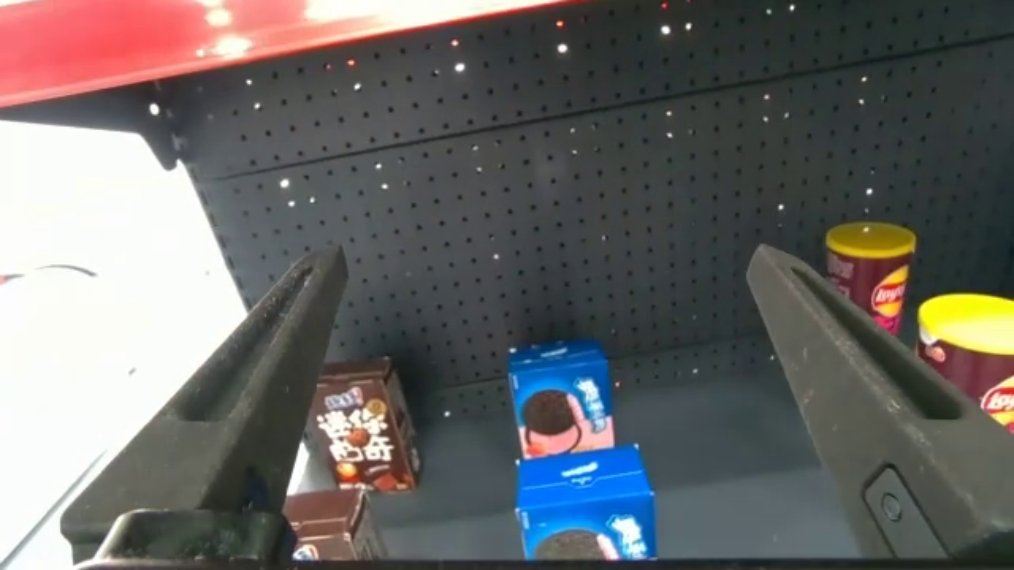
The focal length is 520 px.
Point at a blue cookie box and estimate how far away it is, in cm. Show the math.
Position in the image: (587, 491)
Edges: (517, 502), (653, 502)
Apparent span = 653 - 517 = 136 px
Physical span ≈ 9.3 cm
Distance from the camera = focal length * physical span / apparent span = 520 * 9.3 / 136 = 35.6 cm
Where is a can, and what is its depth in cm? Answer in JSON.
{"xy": [872, 246], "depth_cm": 48.2}
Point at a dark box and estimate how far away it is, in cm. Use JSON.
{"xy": [360, 421], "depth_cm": 55.4}
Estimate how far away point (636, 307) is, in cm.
63.7
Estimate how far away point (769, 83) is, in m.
0.528
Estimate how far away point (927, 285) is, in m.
0.638
